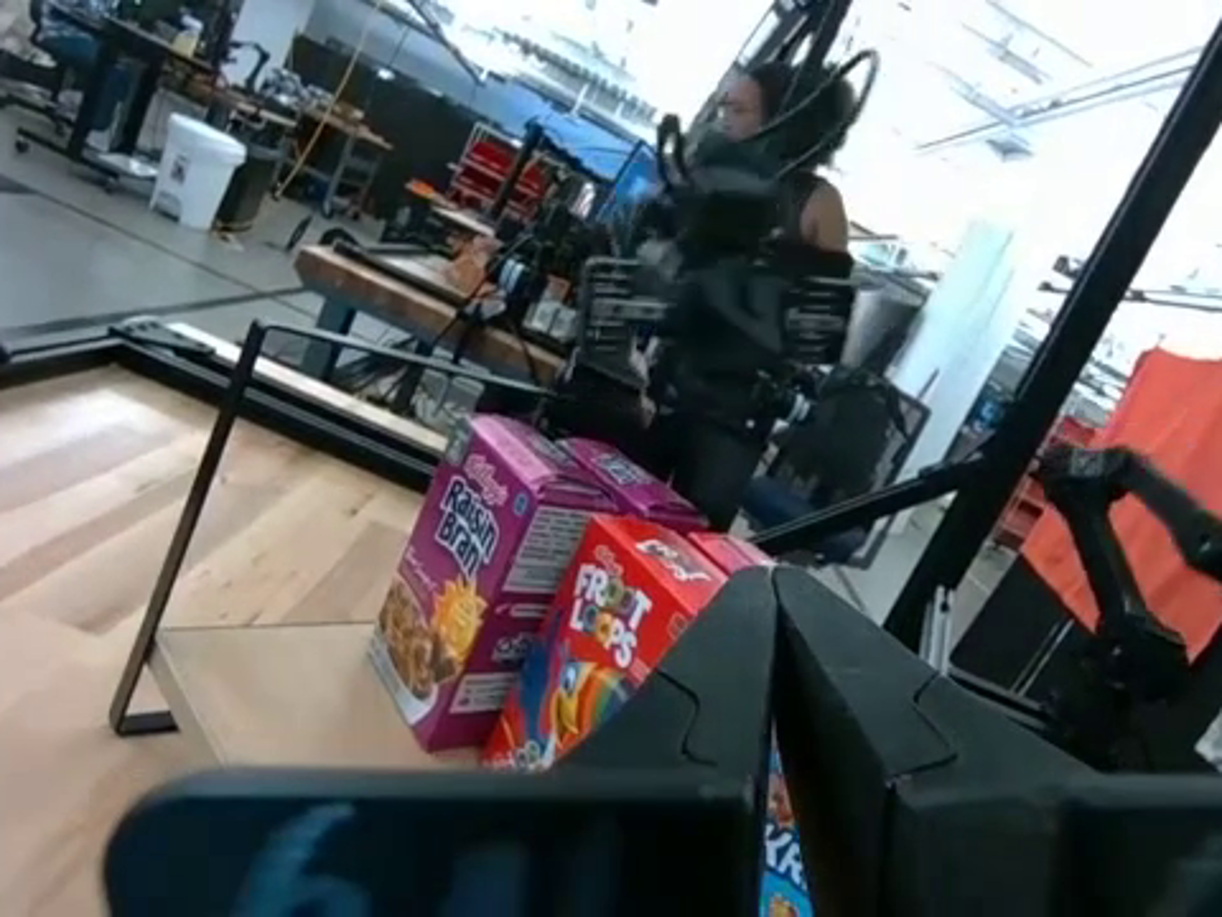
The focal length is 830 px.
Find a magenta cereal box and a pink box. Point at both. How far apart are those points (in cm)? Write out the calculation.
Magenta cereal box: at (512, 497), depth ≈ 32.4 cm
Pink box: at (650, 500), depth ≈ 36.7 cm
Offset in the image plane ≈ 5.2 cm
Depth offset = 36.7 - 32.4 = 4.3 cm
Total distance = √(offset in the image plane² + depth offset²) = √(5.2² + 4.3²) = 6.7 cm
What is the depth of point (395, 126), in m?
5.150
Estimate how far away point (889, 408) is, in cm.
350.3
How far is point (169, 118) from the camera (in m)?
5.083
